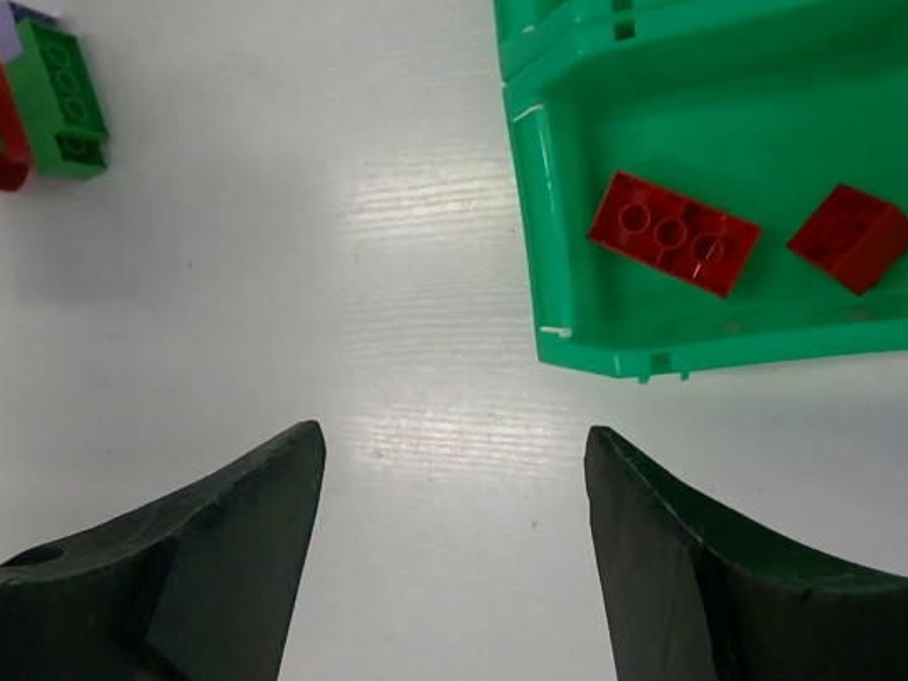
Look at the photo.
Which way is the purple brick @ x=7, y=14, left or right of the gripper jaws? Left, I think.
Which way is the green tray @ x=755, y=95, left or right of the gripper jaws? Right, I think.
So how far away from us is the purple brick @ x=7, y=14 in this picture in centimetres? I'd say 35.7 centimetres.
